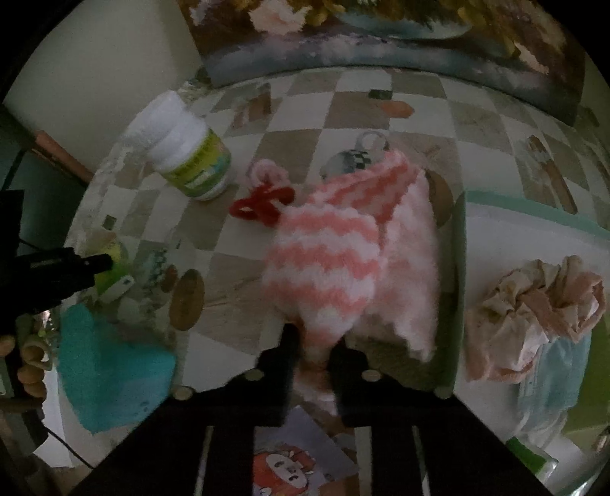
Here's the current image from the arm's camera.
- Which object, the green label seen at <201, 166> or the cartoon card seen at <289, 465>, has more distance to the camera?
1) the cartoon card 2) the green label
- 2
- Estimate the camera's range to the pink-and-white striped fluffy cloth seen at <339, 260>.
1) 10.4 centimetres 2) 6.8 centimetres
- 1
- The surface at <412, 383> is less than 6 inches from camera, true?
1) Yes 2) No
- 1
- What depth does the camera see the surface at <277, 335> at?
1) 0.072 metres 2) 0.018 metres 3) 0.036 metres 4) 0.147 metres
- 4
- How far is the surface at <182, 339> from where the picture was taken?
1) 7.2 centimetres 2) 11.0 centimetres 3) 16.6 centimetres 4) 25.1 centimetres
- 3
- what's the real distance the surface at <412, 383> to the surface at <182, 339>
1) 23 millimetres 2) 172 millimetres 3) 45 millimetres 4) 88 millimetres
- 2
